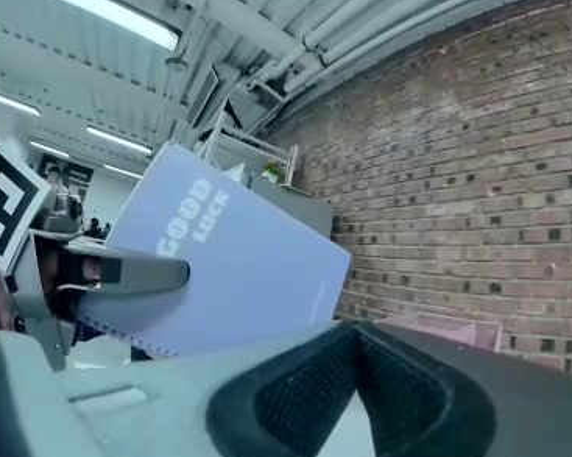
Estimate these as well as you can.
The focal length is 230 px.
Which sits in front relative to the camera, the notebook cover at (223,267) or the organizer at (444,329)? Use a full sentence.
Comparing the notebook cover at (223,267) and the organizer at (444,329), the smaller distance from the camera belongs to the notebook cover.
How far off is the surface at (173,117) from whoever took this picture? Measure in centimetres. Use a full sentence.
Seen from the camera, the surface at (173,117) lies at a depth of 332.2 centimetres.
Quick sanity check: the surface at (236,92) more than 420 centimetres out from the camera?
No.
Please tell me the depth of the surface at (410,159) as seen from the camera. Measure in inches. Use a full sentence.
The camera is separated from the surface at (410,159) by 37.7 inches.
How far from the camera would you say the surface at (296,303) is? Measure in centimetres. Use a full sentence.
The surface at (296,303) is at a depth of 25.4 centimetres.
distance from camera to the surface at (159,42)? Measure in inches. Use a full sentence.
From the viewpoint of this photo, the surface at (159,42) is 60.2 inches away.
